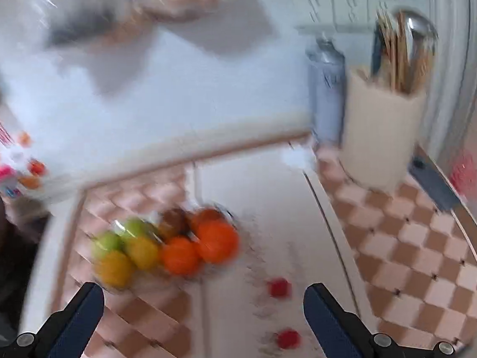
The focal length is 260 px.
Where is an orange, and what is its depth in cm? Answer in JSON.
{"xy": [180, 258], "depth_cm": 37.8}
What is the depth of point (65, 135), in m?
0.54
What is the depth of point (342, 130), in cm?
47.8
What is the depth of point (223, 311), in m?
0.36
